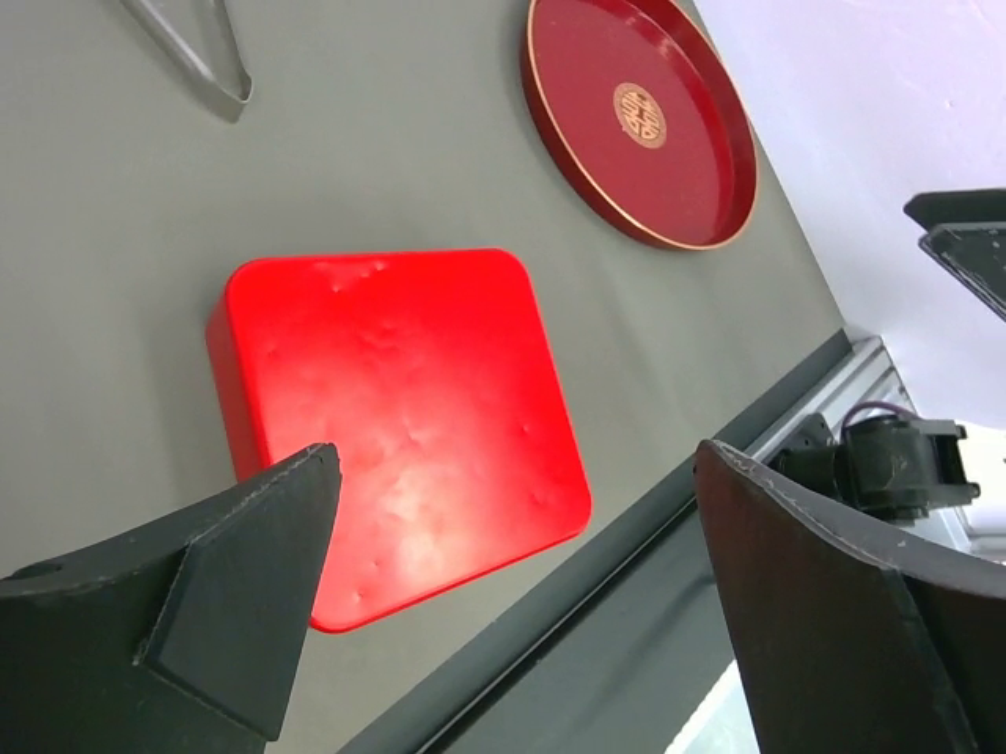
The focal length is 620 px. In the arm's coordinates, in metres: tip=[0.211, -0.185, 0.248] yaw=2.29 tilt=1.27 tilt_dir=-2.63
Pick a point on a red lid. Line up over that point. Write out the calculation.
Red lid: at (406, 360)
Spot straight below the gripper: (286, 532)
Gap right in the picture: about 0.035 m
Gap up in the picture: about 0.086 m
Picture right, in the arm's axes = (cos(yaw), sin(yaw)) = (cos(2.29), sin(2.29)) = (-0.659, 0.752)
Picture up, in the arm's axes = (-sin(yaw), cos(yaw)) = (-0.752, -0.659)
Move = gap right * picture right + gap up * picture up = 0.035 * (-0.659, 0.752) + 0.086 * (-0.752, -0.659) = (-0.088, -0.030) m
New position = tip + move = (0.211, -0.185) + (-0.088, -0.030) = (0.123, -0.215) m
Distance to move = sqrt((-0.088)^2 + (-0.030)^2) = 0.093 m
Lined up to begin with (within 0.02 m)? 0.093 >= 0.02, so no
